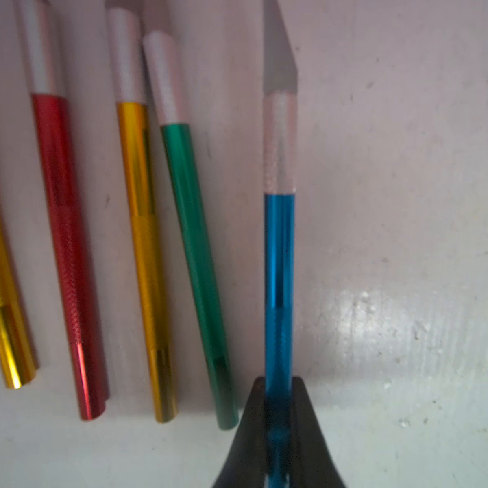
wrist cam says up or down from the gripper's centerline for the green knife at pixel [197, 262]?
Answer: Up, in its own frame.
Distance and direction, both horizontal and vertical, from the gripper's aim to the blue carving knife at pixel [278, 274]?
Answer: Correction is 1 mm right and 48 mm up.
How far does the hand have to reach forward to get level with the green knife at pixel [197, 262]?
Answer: 7 mm.
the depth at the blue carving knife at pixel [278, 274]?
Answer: Maybe 71 mm.
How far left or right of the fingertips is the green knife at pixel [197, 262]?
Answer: Maybe 23 mm left.
